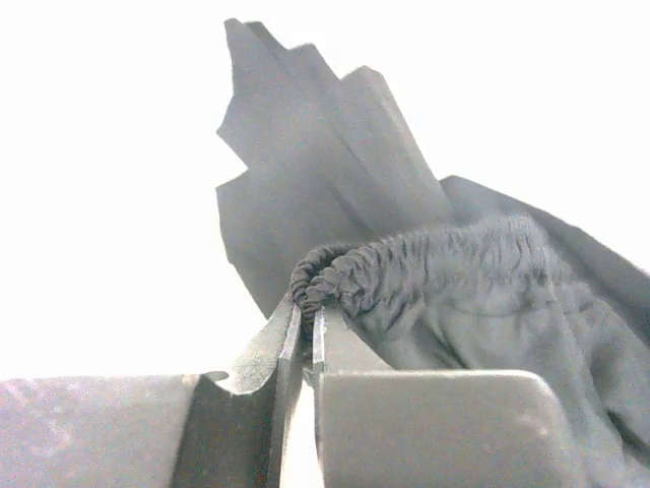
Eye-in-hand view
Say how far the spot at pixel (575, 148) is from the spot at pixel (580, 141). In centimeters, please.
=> 0.7 centimetres.
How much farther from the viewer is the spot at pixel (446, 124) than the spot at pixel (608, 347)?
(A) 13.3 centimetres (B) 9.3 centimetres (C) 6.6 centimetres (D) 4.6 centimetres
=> B
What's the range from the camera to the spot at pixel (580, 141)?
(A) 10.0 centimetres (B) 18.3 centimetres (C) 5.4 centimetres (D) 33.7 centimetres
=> D
